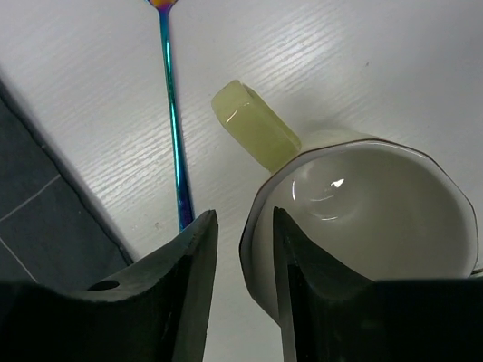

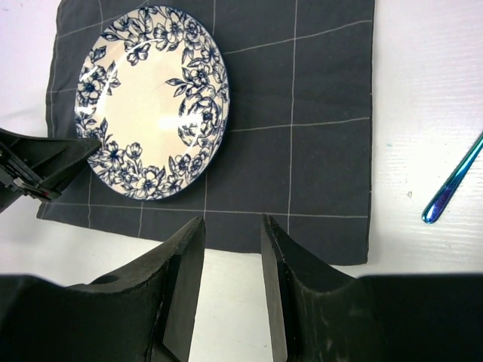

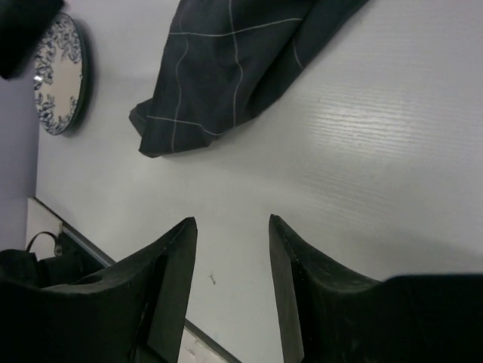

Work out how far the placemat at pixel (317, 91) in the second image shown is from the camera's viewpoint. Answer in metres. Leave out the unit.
0.277
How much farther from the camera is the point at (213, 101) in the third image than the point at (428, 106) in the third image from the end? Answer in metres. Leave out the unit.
0.067
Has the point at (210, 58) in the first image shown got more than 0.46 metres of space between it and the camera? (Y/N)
N.
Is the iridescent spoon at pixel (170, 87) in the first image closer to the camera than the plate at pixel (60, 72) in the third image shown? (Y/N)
Y.
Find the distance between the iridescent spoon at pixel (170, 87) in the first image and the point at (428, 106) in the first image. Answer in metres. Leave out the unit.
0.165
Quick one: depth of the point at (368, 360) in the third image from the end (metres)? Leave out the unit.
0.041
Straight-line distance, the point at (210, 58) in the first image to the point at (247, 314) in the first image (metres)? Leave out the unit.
0.180
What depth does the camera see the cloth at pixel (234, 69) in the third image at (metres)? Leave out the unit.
0.268
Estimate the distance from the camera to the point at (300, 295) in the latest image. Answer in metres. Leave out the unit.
0.064
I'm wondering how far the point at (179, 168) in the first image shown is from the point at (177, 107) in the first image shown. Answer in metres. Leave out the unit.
0.041
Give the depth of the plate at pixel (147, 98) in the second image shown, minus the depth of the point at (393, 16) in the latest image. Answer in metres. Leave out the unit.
0.150
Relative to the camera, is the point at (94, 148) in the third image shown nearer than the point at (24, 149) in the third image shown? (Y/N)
Y.
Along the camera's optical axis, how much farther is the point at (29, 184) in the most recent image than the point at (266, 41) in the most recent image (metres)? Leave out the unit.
0.456
